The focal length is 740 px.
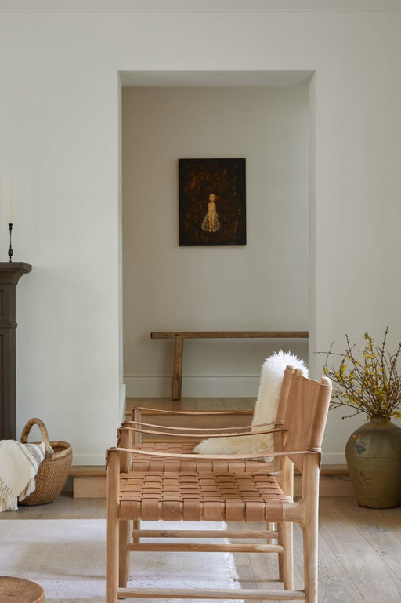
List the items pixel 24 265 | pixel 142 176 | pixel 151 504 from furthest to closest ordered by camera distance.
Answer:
pixel 142 176 → pixel 24 265 → pixel 151 504

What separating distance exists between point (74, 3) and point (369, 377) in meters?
2.70

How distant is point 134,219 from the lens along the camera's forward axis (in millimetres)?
6487

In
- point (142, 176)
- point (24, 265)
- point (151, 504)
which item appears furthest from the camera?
point (142, 176)

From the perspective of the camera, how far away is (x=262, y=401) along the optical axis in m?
3.05

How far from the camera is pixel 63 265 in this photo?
4.36 meters

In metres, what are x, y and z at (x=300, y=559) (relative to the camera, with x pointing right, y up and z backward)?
(0.41, -1.06, -3.00)

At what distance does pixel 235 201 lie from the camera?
6.50 m

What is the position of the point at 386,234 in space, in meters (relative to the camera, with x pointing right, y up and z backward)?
(1.10, 0.40, -4.40)

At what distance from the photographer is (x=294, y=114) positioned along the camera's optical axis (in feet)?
21.6

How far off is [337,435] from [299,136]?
3.14 m

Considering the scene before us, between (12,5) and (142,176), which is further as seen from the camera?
(142,176)

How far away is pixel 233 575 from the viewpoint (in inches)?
112

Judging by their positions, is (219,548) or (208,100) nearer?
(219,548)

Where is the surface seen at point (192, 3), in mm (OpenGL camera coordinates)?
(-48, 1715, -4300)

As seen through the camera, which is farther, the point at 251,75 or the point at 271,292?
the point at 271,292

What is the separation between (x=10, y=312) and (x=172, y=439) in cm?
138

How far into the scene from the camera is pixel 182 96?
6.52m

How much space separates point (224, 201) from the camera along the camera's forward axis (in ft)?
21.3

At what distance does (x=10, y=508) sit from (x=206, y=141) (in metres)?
3.80

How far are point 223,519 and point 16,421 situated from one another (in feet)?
8.01

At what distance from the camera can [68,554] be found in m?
3.08

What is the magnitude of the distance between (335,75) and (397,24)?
46cm
